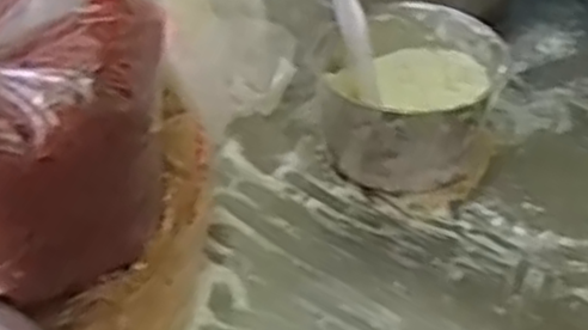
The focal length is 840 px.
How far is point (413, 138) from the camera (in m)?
0.637
